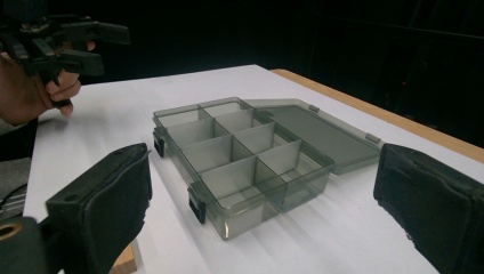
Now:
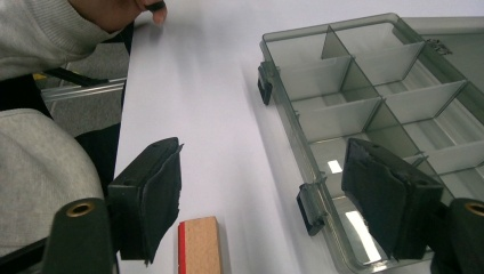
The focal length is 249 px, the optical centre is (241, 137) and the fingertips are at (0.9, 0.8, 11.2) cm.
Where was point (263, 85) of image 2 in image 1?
[157, 142]
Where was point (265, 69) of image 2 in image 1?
[157, 131]
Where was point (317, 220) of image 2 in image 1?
[201, 203]
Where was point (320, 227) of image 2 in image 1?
[204, 209]
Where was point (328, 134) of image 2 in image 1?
[206, 165]
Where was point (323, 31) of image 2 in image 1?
[195, 108]
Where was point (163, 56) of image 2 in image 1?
[70, 138]
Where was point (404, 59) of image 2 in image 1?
[246, 119]
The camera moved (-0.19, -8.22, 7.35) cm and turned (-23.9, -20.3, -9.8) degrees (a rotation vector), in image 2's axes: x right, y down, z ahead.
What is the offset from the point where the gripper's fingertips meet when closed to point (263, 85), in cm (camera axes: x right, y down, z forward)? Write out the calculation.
In image 1: (157, 142)
Lens distortion: small
Corrected for the turn = (157, 142) rotated by (23.9, 20.3, 9.8) degrees = (256, 27)
Disparity in y = 27 - 85 = -58 px
Pixels from centre = 27 - 137 = -110 px
Depth = (focal length * move down - pixels from centre * move ahead) / disparity = (249 * (-8.22) - (-110) * 7.35) / (-58) = (-2046.78 - (-808.5)) / (-58) = -1238.28 / (-58) = 21.3 cm
Right of the camera = (x - centre x) * depth / focal length = (263 - 241) * 21.3 / 249 = 1.9 cm
Down from the camera = (y - centre y) * depth / focal length = (85 - 137) * 21.3 / 249 = -4.4 cm
From the fingertips = (right, down, depth) - fingertips = (1.9, -4.4, 21.3) - (0.9, 0.8, 11.2) = (1.0, -5.2, 10.1) cm
If I closed now, would that point be between the fingertips? no
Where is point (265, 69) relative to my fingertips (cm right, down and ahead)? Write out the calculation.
In image 1: (157, 131)
Lens distortion: small
Corrected for the turn = (157, 131) rotated by (23.9, 20.3, 9.8) degrees = (257, 14)
Disparity in y = 14 - 69 = -55 px
Pixels from centre = 14 - 137 = -123 px
Depth = (focal length * move down - pixels from centre * move ahead) / disparity = (249 * (-8.22) - (-123) * 7.35) / (-55) = (-2046.78 - (-904.05)) / (-55) = -1142.73 / (-55) = 20.8 cm
Right of the camera = (x - centre x) * depth / focal length = (265 - 241) * 20.8 / 249 = 2.0 cm
Down from the camera = (y - centre y) * depth / focal length = (69 - 137) * 20.8 / 249 = -5.7 cm
From the fingertips = (right, down, depth) - fingertips = (2.0, -5.7, 20.8) - (0.9, 0.8, 11.2) = (1.1, -6.5, 9.6) cm
If I closed now, would that point be between the fingertips? no
